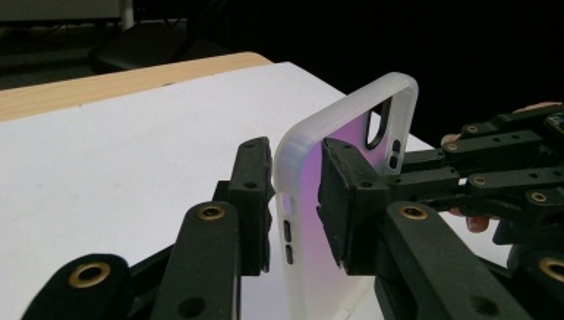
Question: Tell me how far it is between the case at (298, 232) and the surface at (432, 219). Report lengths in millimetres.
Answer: 44 millimetres

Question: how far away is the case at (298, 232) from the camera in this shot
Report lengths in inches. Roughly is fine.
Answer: 4 inches

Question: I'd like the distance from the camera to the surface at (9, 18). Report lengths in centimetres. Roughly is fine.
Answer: 132 centimetres

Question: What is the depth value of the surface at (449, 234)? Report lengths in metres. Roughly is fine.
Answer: 0.07 metres

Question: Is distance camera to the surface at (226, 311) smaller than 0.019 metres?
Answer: no

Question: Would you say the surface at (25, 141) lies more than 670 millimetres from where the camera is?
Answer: no

